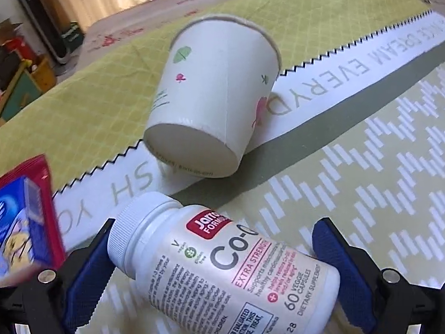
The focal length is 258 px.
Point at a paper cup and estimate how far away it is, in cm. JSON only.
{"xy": [213, 101], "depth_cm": 10.7}
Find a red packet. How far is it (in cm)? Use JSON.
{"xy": [47, 199], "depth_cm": 14.8}
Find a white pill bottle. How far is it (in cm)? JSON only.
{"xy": [226, 281], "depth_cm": 7.3}
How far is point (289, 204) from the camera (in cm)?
12.3
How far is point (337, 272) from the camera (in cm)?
7.6
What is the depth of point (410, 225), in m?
0.101
